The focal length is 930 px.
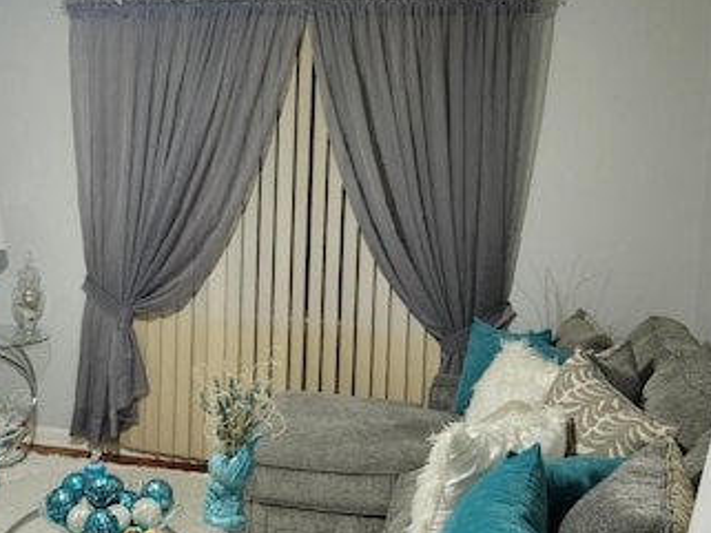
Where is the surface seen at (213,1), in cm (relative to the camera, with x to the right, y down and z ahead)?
(-66, -124, 426)

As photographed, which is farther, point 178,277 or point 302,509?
point 178,277

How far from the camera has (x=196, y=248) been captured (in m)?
4.43

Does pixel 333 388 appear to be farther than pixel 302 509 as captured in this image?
Yes

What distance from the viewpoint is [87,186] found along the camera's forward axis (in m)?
4.49

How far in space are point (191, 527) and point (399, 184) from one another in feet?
6.58

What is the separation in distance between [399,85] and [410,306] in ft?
3.26

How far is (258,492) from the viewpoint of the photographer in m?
3.27

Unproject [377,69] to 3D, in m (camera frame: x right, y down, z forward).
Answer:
(0.09, -0.88, 4.17)

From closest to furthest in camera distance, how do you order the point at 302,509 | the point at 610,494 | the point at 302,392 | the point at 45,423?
the point at 610,494, the point at 302,509, the point at 302,392, the point at 45,423

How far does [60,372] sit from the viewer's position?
186 inches

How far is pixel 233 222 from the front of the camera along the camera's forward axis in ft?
14.5

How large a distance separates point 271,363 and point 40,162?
1573 mm

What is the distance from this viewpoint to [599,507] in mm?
1809

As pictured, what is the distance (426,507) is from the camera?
2.39 meters

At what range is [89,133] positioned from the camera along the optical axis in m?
4.46

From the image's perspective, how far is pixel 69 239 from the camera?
4.63 meters

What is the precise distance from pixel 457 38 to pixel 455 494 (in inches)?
93.9

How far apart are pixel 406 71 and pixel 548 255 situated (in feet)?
3.39

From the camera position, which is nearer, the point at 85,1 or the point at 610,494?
the point at 610,494

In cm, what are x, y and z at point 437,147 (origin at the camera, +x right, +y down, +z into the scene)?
(35, -53, 416)

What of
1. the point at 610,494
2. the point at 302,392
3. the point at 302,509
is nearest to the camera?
the point at 610,494

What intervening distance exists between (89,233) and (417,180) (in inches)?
64.3
